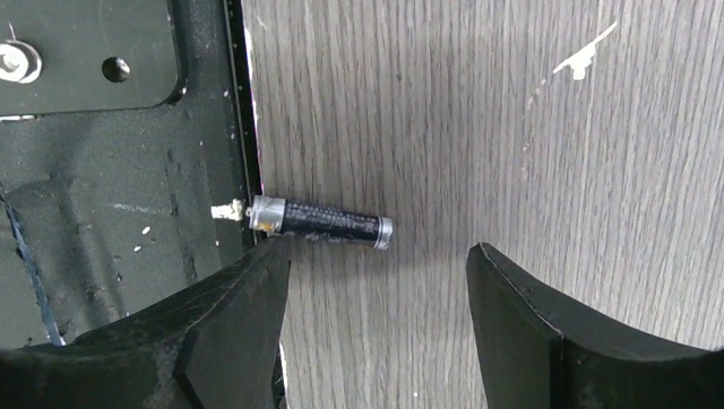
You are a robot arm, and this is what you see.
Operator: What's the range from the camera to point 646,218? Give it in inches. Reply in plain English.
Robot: In camera coordinates, point 646,218 has a depth of 6.7 inches.
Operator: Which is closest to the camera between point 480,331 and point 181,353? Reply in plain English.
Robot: Between point 181,353 and point 480,331, the nearer to the camera turns out to be point 181,353.
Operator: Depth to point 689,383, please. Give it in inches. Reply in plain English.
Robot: The distance from the camera to point 689,383 is 1.7 inches.
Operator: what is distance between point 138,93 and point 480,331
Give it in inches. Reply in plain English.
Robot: The direct distance between point 138,93 and point 480,331 works out to 4.1 inches.
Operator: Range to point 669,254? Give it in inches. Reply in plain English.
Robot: The distance between the lens and point 669,254 is 7.0 inches.
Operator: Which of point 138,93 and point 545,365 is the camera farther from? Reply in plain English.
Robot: Of the pair point 138,93 and point 545,365, the one farther out is point 138,93.
